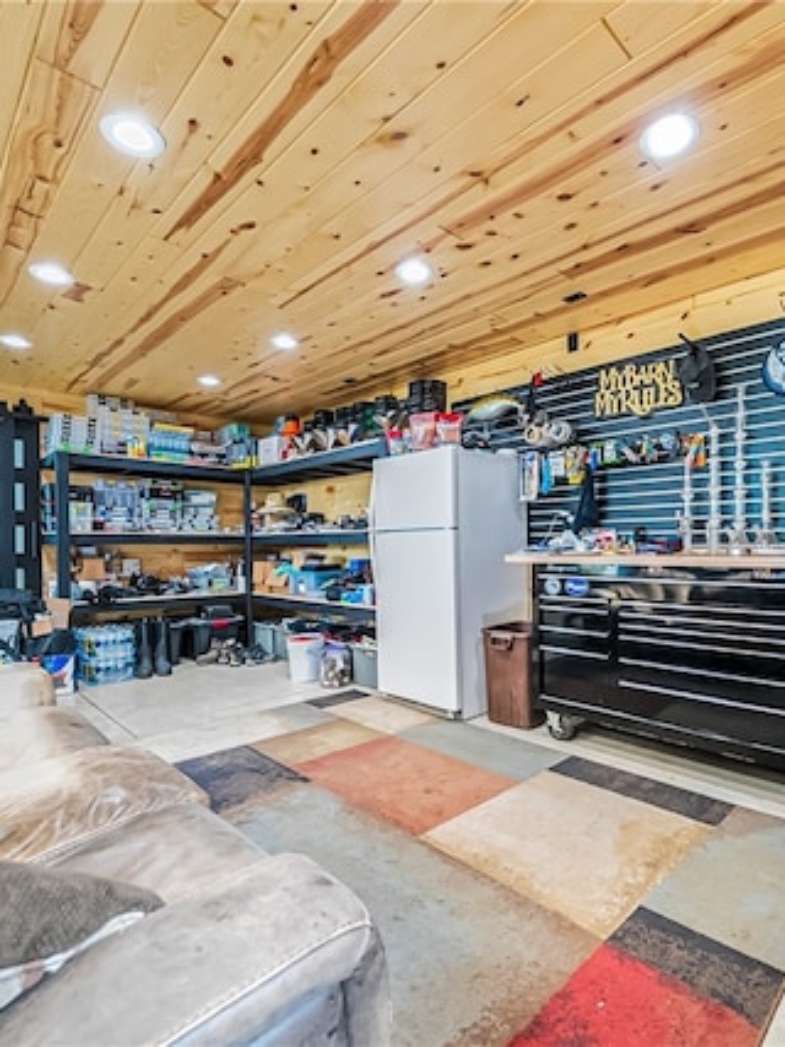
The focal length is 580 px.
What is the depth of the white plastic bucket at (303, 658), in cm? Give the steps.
Opposite edges: (306, 632), (306, 684)
Physical span ~ 39.3 cm
Span in pixels = 684 - 632 = 52 px
Distance from the camera = focal length * physical span / span in pixels = 580 * 39.3 / 52 = 438.3 cm
